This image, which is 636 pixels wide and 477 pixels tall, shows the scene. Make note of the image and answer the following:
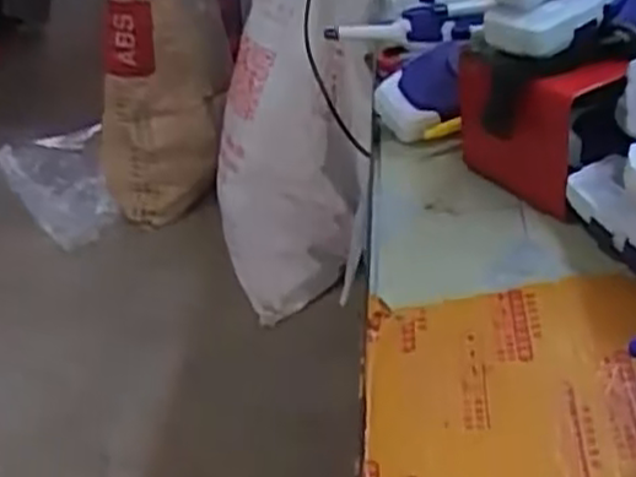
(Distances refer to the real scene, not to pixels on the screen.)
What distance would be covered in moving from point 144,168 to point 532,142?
4.768ft

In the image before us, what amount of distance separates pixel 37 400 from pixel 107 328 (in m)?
0.229

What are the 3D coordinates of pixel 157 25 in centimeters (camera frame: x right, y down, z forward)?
(-28.9, -39.2, 174.0)

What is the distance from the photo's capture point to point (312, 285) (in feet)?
5.366

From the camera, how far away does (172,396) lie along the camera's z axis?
5.961 ft

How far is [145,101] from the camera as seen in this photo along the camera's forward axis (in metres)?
1.758

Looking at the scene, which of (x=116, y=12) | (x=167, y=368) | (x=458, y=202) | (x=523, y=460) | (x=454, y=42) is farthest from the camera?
(x=167, y=368)

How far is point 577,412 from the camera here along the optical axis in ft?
1.387

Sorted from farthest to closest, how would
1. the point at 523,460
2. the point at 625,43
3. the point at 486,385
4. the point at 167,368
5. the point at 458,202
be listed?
the point at 167,368, the point at 458,202, the point at 625,43, the point at 486,385, the point at 523,460

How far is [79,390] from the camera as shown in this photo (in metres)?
1.905

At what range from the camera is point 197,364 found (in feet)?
5.842

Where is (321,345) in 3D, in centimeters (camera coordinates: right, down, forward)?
(0.7, 20.3, 163.1)

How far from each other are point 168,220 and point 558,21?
58.90 inches

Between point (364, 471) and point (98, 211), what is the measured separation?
5.157ft

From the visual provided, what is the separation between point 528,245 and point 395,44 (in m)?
0.307

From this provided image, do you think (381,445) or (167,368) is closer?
(381,445)

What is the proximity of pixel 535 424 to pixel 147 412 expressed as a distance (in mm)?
1511

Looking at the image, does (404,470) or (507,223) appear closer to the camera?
(404,470)

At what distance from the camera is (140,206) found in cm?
197.4

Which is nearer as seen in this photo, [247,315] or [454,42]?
[454,42]

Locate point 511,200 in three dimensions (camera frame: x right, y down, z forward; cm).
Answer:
(13.6, -2.7, 60.2)

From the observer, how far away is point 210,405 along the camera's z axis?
1.781 meters

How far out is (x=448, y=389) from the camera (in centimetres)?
45.9
